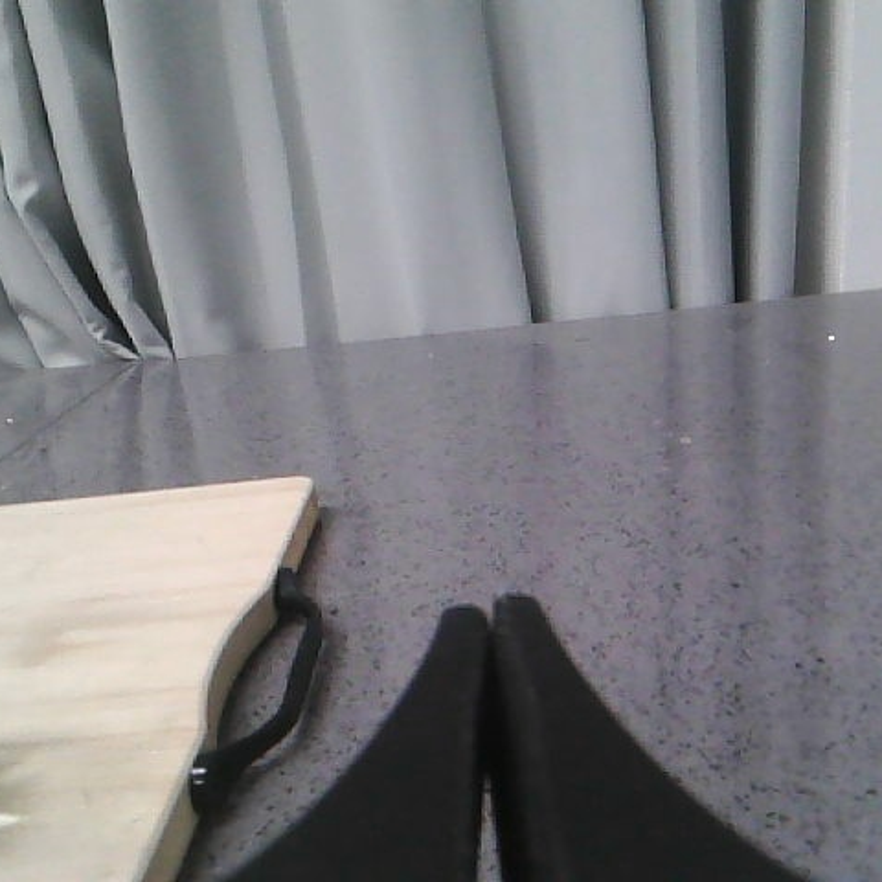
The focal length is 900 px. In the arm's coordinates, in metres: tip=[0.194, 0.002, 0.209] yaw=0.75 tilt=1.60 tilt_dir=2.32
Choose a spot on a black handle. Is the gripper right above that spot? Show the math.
Black handle: at (219, 767)
Spot straight below the gripper: below the image
Error right in the image ≈ -0.079 m
Error up in the image ≈ 0.099 m
Image right, in the arm's axes = (cos(yaw), sin(yaw)) = (cos(0.75), sin(0.75)) = (0.732, 0.682)
Image up, in the arm's axes = (-sin(yaw), cos(yaw)) = (-0.682, 0.732)
Move = error right × image right + error up × image up = -0.079 × (0.732, 0.682) + 0.099 × (-0.682, 0.732) = (-0.125, 0.019) m
New position = tip + move = (0.194, 0.002) + (-0.125, 0.019) = (0.069, 0.021) m
Distance to move = √((-0.125)² + 0.019²) = 0.126 m
Lined up (within 0.02 m)? 0.126 ≥ 0.02, so no
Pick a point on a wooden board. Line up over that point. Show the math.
Wooden board: at (89, 629)
Spot straight below the gripper: below the image
Error right in the image ≈ -0.140 m
Error up in the image ≈ 0.168 m
Image right, in the arm's axes = (cos(yaw), sin(yaw)) = (cos(0.75), sin(0.75)) = (0.732, 0.682)
Image up, in the arm's axes = (-sin(yaw), cos(yaw)) = (-0.682, 0.732)
Move = error right × image right + error up × image up = -0.140 × (0.732, 0.682) + 0.168 × (-0.682, 0.732) = (-0.217, 0.027) m
New position = tip + move = (0.194, 0.002) + (-0.217, 0.027) = (-0.023, 0.029) m
Distance to move = √((-0.217)² + 0.027²) = 0.219 m
Lined up to begin with (within 0.02 m)? 0.219 ≥ 0.02, so no
